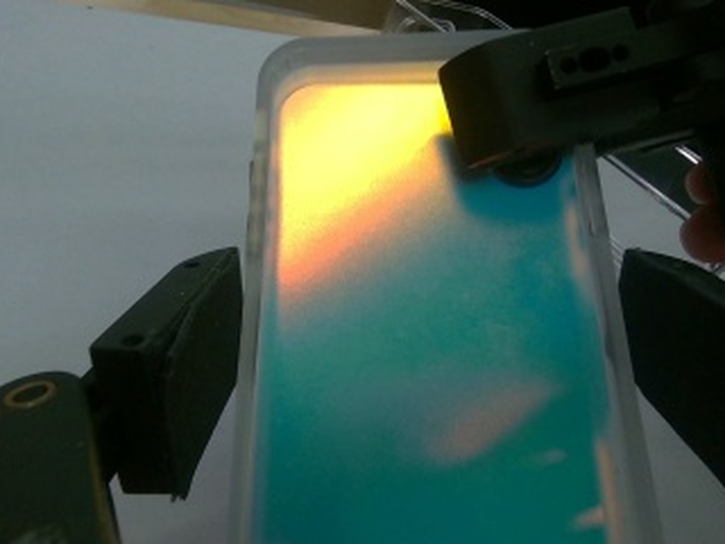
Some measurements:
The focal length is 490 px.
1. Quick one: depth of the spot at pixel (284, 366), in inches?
3.3 inches
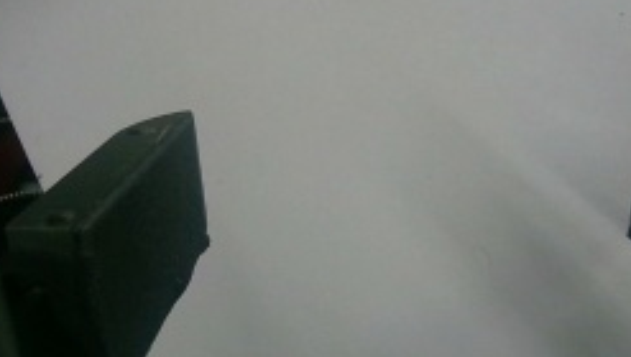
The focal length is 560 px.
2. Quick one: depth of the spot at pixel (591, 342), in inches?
5.0 inches
